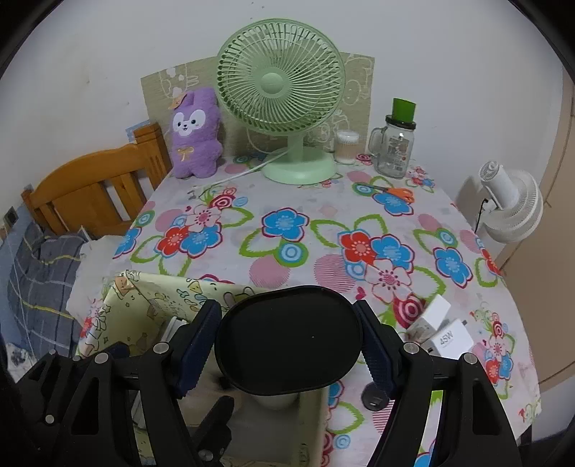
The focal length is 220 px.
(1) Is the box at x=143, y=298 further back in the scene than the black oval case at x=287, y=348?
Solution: Yep.
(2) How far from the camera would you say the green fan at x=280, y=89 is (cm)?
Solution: ~27.0 cm.
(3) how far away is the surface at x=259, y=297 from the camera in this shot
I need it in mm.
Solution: ~115 mm.
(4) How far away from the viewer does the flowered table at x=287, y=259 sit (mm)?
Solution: ~307 mm.
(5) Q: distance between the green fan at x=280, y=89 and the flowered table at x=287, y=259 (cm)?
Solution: ~25.4 cm.
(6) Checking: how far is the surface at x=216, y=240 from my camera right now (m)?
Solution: ~0.338 m.
